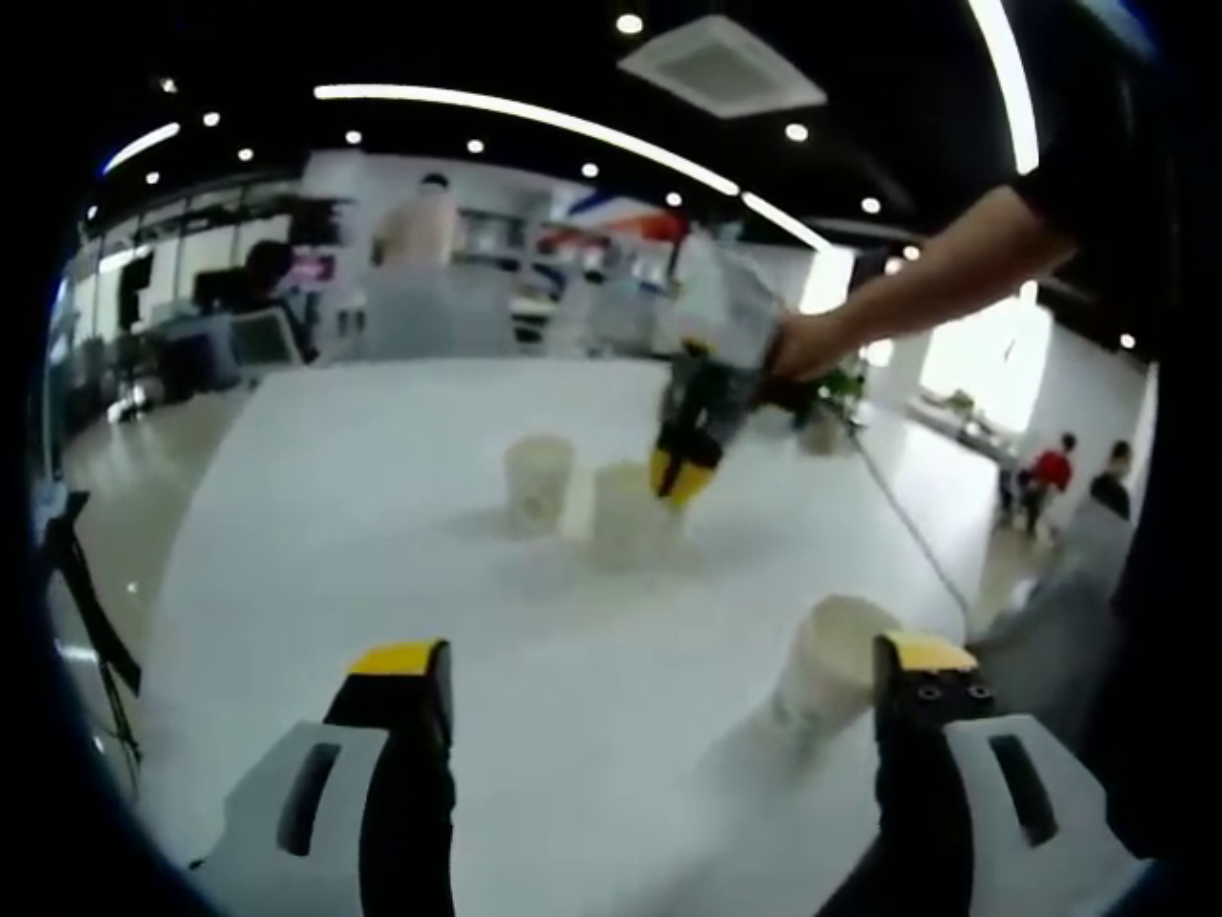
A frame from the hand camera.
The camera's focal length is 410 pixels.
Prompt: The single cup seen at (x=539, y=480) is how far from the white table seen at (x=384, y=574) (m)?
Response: 0.17

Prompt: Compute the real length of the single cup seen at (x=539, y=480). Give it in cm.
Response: 9

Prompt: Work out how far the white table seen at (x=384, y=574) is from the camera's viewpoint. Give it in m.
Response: 0.28

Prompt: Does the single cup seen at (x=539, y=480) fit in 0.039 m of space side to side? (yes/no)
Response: No.

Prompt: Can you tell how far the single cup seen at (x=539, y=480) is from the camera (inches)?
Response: 15

